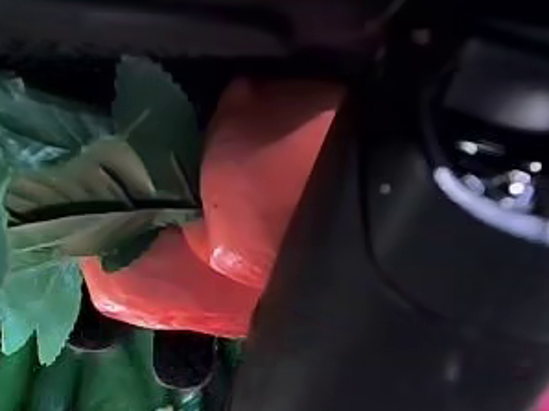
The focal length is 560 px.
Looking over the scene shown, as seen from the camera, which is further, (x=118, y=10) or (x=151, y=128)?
(x=151, y=128)

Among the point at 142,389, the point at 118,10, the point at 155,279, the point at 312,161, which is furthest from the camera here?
the point at 142,389

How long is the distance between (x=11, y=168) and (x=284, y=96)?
0.045 meters

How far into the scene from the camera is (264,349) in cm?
7.3

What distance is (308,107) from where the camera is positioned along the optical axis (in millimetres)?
79

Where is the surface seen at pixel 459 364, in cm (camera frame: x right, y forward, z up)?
(2.0, 6.0, -1.7)

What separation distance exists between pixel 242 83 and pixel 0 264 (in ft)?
0.158

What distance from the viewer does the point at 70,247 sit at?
3.78 inches

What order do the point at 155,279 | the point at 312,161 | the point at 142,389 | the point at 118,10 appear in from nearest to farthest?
the point at 118,10 < the point at 312,161 < the point at 155,279 < the point at 142,389

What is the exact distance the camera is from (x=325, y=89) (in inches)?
3.06

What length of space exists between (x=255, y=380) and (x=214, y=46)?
0.043m

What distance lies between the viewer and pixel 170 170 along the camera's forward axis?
9.0cm

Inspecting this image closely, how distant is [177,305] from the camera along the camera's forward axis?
0.332 ft

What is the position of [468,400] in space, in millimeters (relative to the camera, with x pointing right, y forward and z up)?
(21, 62, -22)

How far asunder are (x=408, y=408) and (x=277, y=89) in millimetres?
46

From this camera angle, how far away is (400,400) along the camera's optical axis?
0.064m

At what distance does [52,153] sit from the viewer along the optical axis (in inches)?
3.51

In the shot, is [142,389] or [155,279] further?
[142,389]

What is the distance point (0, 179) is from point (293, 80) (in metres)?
0.049

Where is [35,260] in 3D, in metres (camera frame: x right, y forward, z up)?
(-0.042, 0.095, -0.010)

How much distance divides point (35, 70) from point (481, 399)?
7.6cm

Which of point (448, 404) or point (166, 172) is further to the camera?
point (166, 172)

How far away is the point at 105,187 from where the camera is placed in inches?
3.56
